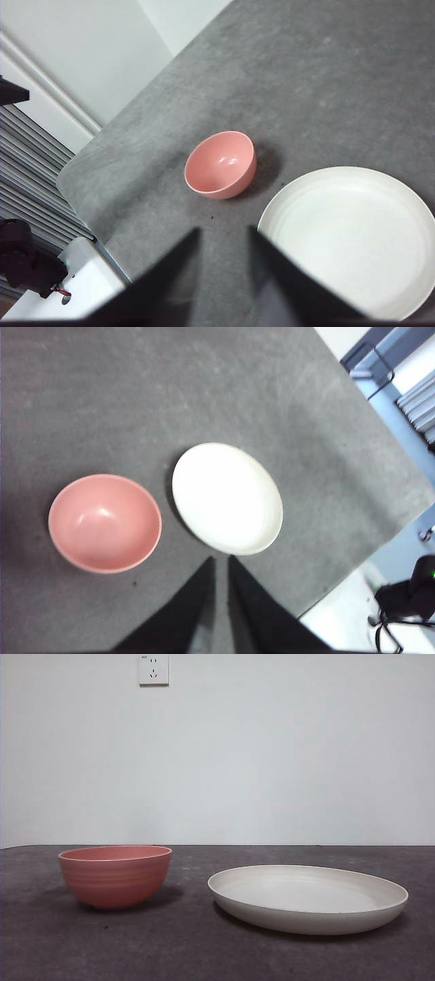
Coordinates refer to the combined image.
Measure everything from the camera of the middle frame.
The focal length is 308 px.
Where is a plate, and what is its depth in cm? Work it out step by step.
Position in the image: (226, 497)
Edge pixels: (182, 454), (271, 543)
Size in the image = √((271 − 182)² + (543 − 454)²) = 126 px
True size ≈ 20.2 cm
Depth = focal length × true size / size in the image = 308 × 20.2 / 126 = 49.4 cm
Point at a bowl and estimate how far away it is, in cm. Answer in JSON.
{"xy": [105, 522], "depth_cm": 40.1}
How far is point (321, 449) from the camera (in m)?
0.733
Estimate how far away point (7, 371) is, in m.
0.445
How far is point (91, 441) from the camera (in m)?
0.456
